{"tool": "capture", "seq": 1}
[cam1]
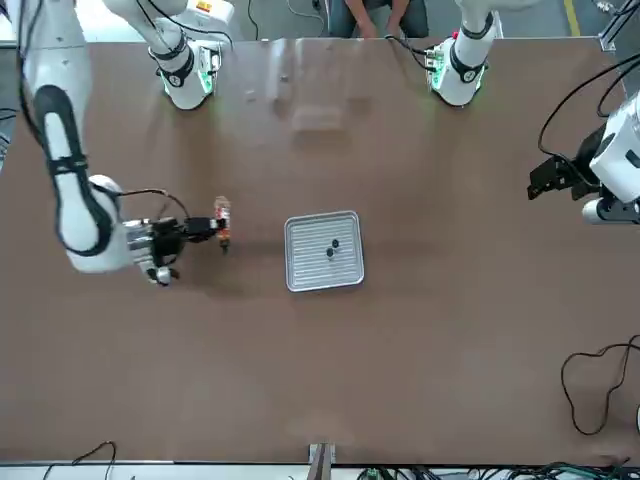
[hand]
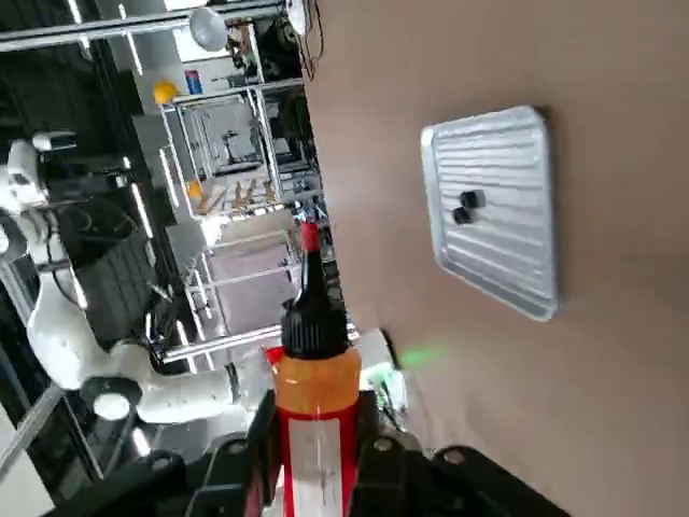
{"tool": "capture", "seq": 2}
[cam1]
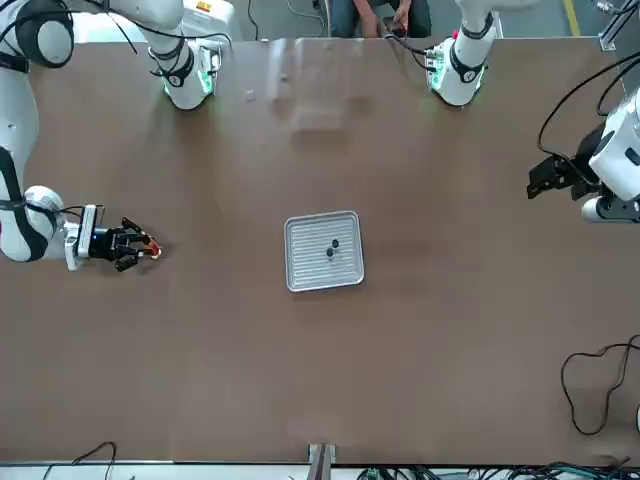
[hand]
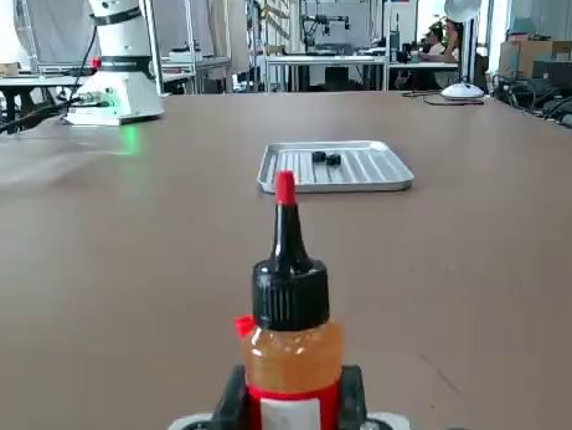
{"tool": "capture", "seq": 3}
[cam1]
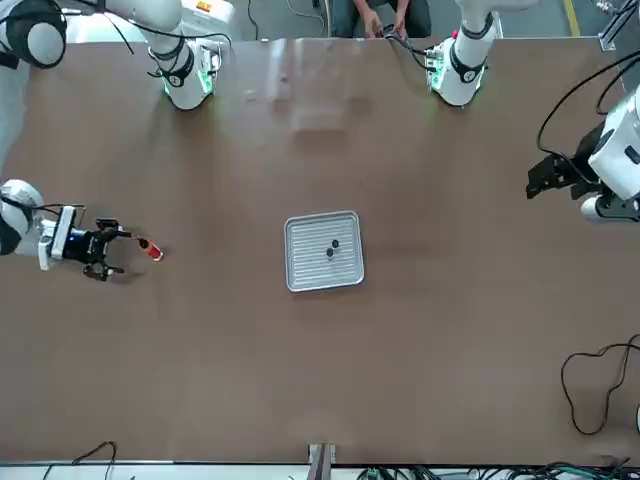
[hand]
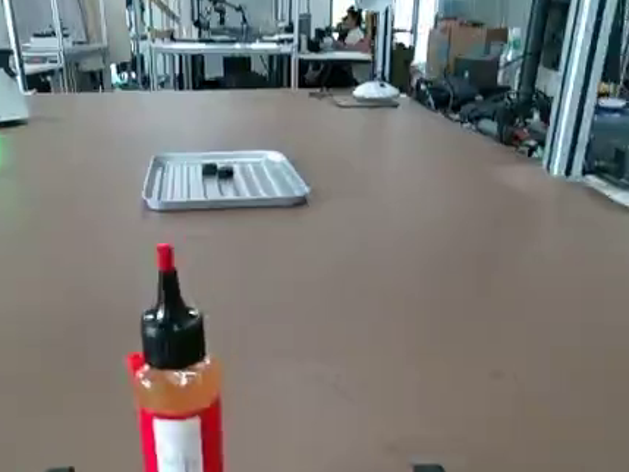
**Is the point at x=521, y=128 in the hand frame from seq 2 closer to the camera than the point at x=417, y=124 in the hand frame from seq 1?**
nope

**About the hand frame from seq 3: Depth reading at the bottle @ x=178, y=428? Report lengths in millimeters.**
198 millimeters

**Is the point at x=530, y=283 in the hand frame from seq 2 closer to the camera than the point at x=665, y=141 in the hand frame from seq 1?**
nope

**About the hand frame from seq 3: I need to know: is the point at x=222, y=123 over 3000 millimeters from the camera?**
nope

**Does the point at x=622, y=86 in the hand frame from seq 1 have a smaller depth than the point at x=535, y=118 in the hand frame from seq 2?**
yep

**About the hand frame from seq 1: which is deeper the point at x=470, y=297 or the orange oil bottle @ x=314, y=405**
the point at x=470, y=297

